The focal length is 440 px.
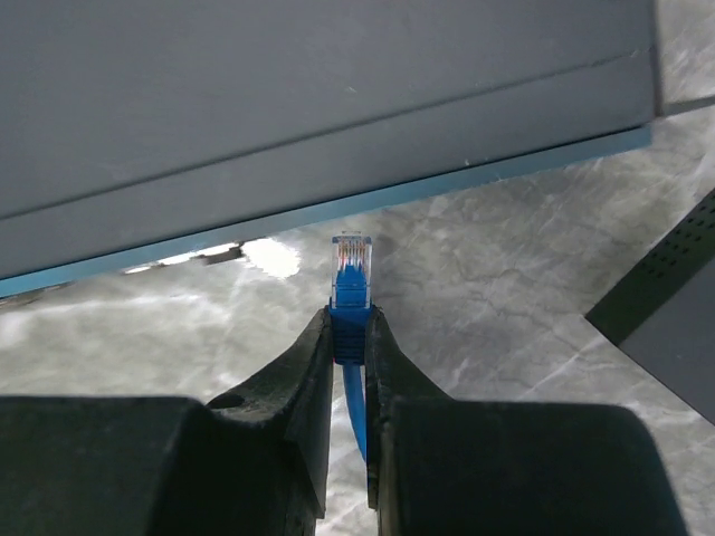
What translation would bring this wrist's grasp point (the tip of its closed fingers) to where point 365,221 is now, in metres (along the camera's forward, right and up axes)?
(0.004, 0.005, 0.034)

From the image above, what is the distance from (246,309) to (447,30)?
117 mm

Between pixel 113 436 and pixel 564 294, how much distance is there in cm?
15.2

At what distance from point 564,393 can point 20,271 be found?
183mm

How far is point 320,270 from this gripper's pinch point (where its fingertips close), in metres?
0.023

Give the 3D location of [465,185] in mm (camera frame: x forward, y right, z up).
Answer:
(106, 24, 19)

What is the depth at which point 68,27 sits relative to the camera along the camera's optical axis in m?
0.102

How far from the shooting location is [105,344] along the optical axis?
17.5 centimetres

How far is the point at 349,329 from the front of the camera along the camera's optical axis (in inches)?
5.09

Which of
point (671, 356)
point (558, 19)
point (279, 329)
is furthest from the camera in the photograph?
point (279, 329)

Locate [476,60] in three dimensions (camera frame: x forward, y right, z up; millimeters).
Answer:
(98, 25, 46)

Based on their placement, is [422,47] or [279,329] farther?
[279,329]

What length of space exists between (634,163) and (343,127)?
0.100m

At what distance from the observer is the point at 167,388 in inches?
7.02

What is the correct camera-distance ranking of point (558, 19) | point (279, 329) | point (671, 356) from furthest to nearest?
point (279, 329), point (671, 356), point (558, 19)

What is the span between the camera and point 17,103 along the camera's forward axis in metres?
0.108

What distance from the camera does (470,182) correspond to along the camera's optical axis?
106mm

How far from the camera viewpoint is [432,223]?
0.499 ft

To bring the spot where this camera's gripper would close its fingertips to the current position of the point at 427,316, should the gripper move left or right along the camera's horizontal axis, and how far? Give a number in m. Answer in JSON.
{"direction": "right", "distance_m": 0.028}

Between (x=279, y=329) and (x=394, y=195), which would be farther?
(x=279, y=329)

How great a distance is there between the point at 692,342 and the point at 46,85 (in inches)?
7.47

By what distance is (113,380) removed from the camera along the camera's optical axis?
0.179 m

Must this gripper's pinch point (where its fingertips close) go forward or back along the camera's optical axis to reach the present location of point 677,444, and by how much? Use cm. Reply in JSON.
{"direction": "forward", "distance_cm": 1.9}

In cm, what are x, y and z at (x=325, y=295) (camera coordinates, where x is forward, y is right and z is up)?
(16.2, -1.5, -1.1)

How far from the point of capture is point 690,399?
136 millimetres
